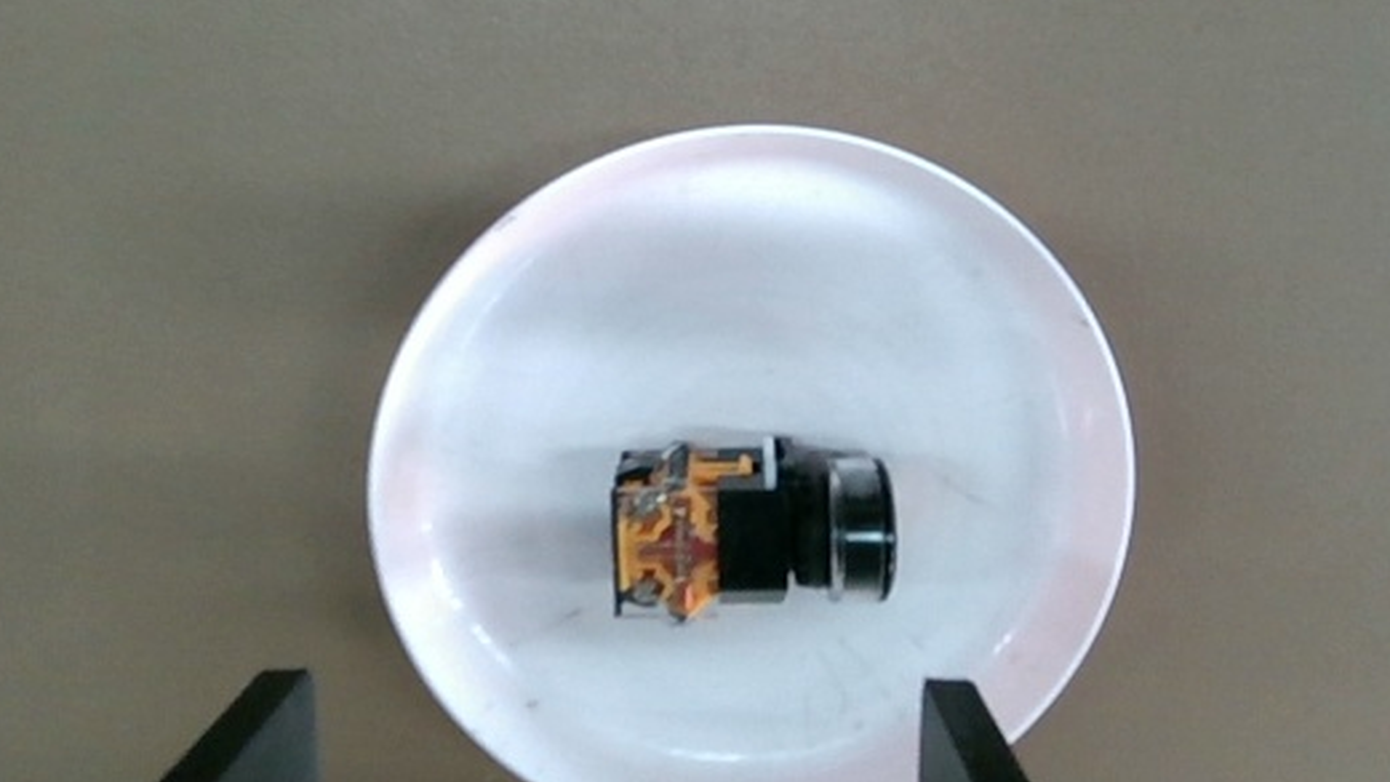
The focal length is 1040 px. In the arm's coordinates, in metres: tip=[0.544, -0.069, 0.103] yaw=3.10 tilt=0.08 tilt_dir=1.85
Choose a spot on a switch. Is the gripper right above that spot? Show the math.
Switch: pixel (743, 537)
Where the gripper would land: (636, 520)
Gap right in the picture: about 0.025 m
Gap up in the picture: about -0.004 m
Picture right, in the arm's axes = (cos(yaw), sin(yaw)) = (cos(3.10), sin(3.10)) = (-0.999, 0.042)
Picture up, in the arm's axes = (-sin(yaw), cos(yaw)) = (-0.042, -0.999)
Move = gap right * picture right + gap up * picture up = 0.025 * (-0.999, 0.042) + (-0.004) * (-0.042, -0.999) = (-0.025, 0.005) m
Target = tip + move = (0.544, -0.069) + (-0.025, 0.005) = (0.519, -0.064) m
Distance to move = sqrt((-0.025)^2 + 0.005^2) = 0.025 m
Lined up (within 0.02 m)? 0.025 >= 0.02, so no
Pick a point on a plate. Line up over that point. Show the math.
Plate: pixel (1007, 324)
Where the gripper would land: (636, 520)
Gap right in the picture: about 0.092 m
Gap up in the picture: about 0.041 m
Picture right, in the arm's axes = (cos(yaw), sin(yaw)) = (cos(3.10), sin(3.10)) = (-0.999, 0.042)
Picture up, in the arm's axes = (-sin(yaw), cos(yaw)) = (-0.042, -0.999)
Move = gap right * picture right + gap up * picture up = 0.092 * (-0.999, 0.042) + 0.041 * (-0.042, -0.999) = (-0.094, -0.037) m
Target = tip + move = (0.544, -0.069) + (-0.094, -0.037) = (0.450, -0.106) m
Distance to move = sqrt((-0.094)^2 + (-0.037)^2) = 0.101 m
Lined up already (within 0.02 m)? 0.101 >= 0.02, so no
